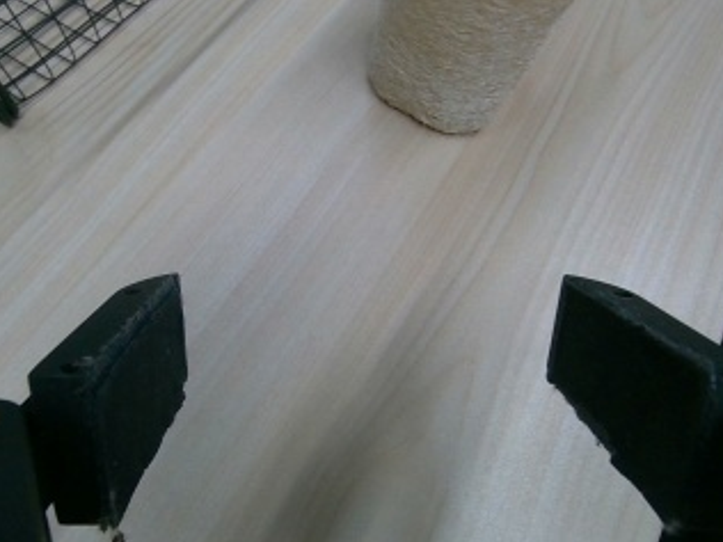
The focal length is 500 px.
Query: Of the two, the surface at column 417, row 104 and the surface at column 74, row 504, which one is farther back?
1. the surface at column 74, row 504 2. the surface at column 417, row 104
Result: 2
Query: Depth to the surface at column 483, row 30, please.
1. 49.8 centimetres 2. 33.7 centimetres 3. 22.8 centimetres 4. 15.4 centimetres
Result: 4
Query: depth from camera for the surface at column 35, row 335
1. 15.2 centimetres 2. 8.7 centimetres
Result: 1
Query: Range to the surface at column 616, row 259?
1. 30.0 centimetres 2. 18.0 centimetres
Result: 2
